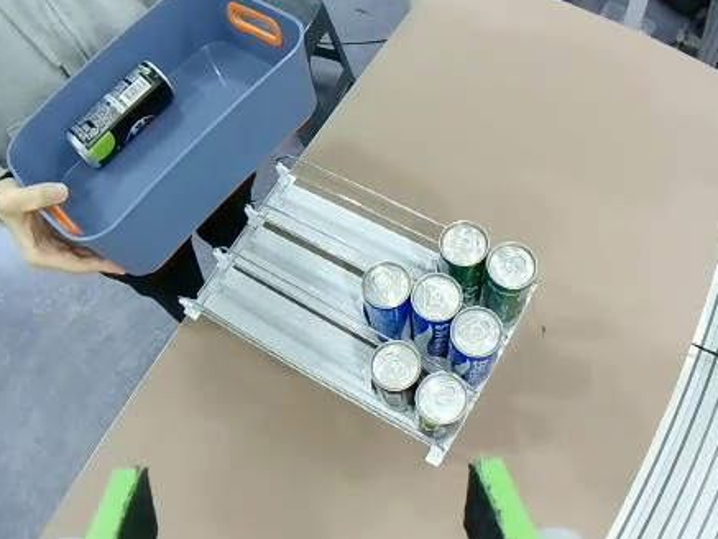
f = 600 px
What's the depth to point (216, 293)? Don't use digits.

seventy-six centimetres

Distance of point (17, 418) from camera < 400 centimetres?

yes

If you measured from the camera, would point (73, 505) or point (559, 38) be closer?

point (73, 505)

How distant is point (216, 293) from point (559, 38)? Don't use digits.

sixty-seven centimetres

